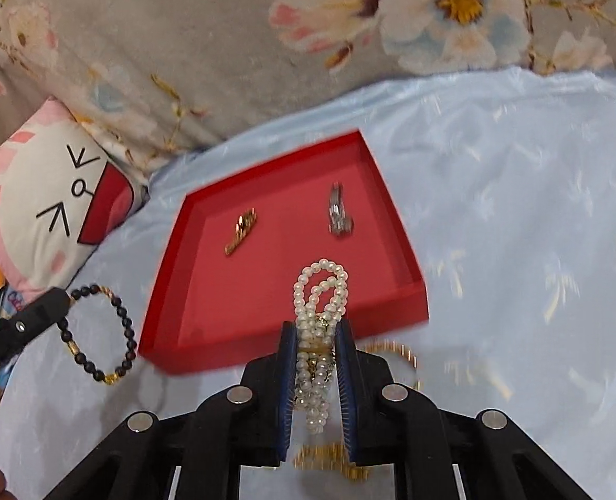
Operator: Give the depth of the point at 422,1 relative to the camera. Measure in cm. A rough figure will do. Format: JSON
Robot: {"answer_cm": 31}
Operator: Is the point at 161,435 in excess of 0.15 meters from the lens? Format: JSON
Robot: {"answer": false}
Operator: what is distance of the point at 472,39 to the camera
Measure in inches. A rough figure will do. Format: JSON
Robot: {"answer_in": 14}
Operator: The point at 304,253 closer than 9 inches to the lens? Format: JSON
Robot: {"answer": false}
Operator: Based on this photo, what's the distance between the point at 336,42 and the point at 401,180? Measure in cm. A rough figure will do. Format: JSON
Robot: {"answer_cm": 23}
